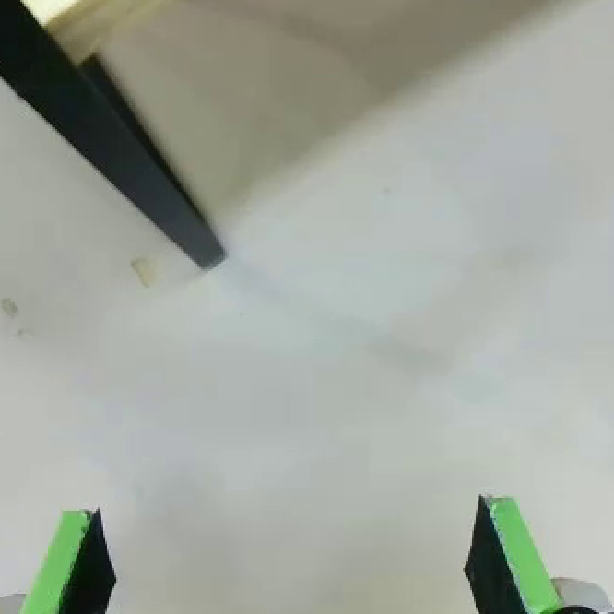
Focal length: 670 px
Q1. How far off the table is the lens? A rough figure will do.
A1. 245mm

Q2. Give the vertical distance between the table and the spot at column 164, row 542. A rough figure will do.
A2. 0mm

